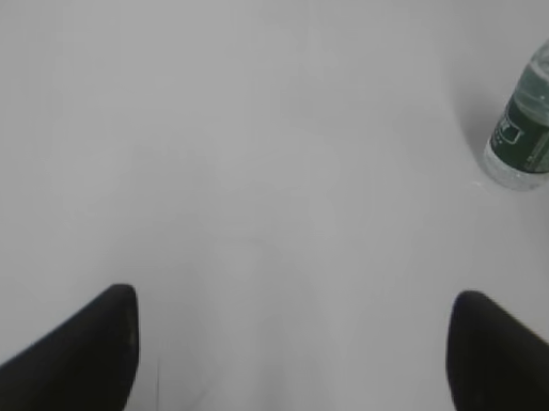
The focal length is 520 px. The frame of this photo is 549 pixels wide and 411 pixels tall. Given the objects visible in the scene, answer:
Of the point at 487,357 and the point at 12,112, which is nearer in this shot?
the point at 487,357

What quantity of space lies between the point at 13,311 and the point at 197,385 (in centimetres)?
13.8

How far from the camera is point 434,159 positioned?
452 millimetres

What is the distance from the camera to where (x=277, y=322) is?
36.1 cm

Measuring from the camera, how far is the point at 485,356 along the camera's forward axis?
0.10 metres

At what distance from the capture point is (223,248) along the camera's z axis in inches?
15.65

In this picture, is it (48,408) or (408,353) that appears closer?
(48,408)

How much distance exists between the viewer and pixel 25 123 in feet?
1.58

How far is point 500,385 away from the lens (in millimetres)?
92

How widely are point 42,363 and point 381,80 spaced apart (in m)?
0.48

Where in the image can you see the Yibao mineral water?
[548, 96]

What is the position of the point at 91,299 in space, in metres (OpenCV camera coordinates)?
(-0.126, 0.064, 0.373)

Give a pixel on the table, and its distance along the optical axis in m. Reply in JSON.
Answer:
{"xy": [215, 126], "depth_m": 0.479}

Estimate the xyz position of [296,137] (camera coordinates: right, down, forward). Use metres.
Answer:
(0.020, -0.062, 0.470)

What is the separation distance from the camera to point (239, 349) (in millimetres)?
350

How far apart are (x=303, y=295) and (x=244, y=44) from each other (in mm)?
304

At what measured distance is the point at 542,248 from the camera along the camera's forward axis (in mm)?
395

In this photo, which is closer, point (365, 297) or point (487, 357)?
point (487, 357)

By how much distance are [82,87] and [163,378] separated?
305 millimetres
